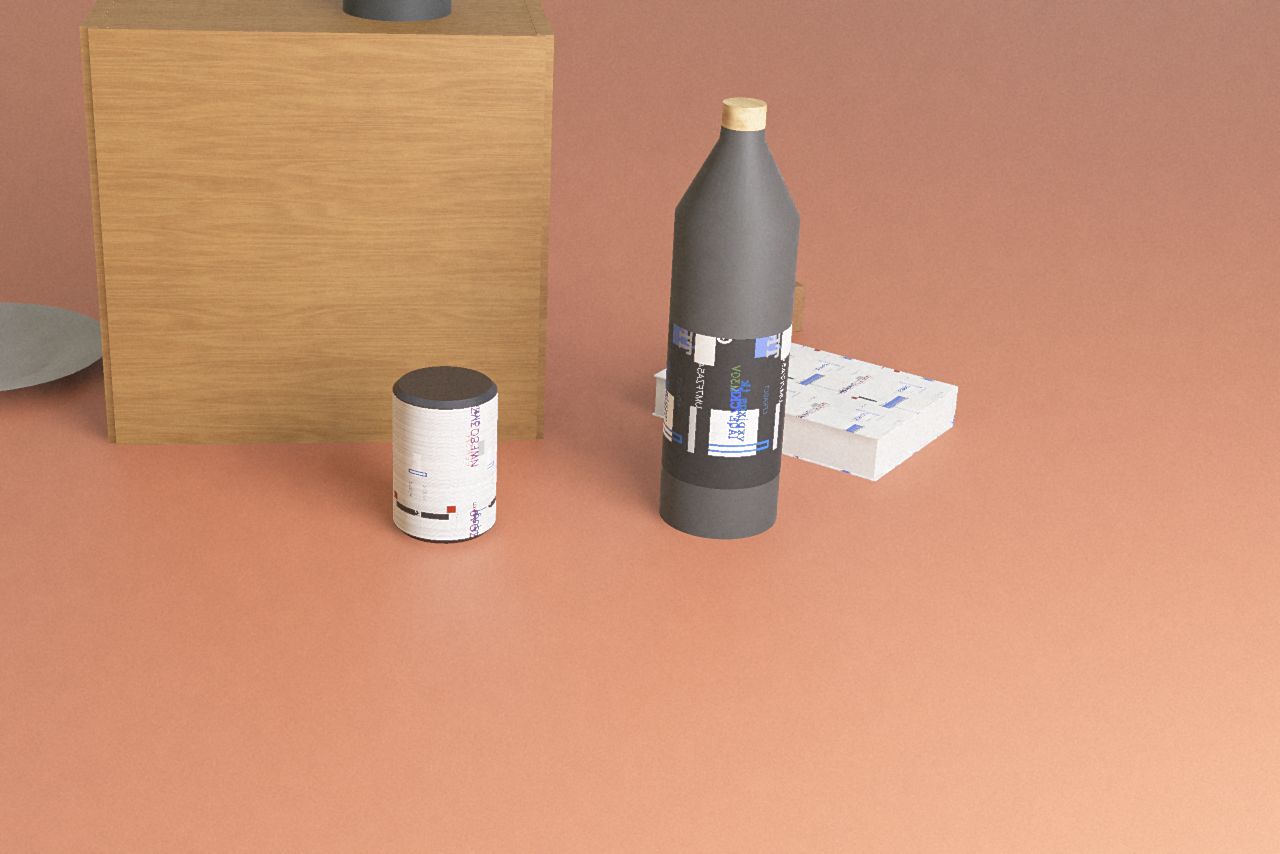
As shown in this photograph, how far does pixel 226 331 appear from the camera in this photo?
4.841 feet

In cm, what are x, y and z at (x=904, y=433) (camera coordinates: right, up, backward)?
(21.1, -0.5, -153.2)

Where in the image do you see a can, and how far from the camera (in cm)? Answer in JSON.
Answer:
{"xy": [444, 454], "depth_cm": 133.7}

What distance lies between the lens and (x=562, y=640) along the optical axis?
49.17 inches

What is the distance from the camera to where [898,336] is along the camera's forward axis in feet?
5.93

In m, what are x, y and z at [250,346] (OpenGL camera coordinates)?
(-0.300, 0.062, -1.483)

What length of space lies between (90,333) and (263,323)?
28.3cm

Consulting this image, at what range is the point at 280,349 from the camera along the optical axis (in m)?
1.49

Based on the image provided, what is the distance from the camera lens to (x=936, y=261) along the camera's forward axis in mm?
2024

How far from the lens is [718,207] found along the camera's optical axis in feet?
4.29

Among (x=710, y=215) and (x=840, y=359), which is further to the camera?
(x=840, y=359)

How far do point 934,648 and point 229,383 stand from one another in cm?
59.0

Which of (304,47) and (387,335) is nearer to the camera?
(304,47)

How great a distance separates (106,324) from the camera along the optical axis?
1.47m

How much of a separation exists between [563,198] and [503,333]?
0.70 metres

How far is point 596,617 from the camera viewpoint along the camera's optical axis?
1279 mm

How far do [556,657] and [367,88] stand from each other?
1.518ft

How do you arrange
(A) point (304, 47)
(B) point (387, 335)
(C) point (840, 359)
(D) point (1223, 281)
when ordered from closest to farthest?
(A) point (304, 47) < (B) point (387, 335) < (C) point (840, 359) < (D) point (1223, 281)
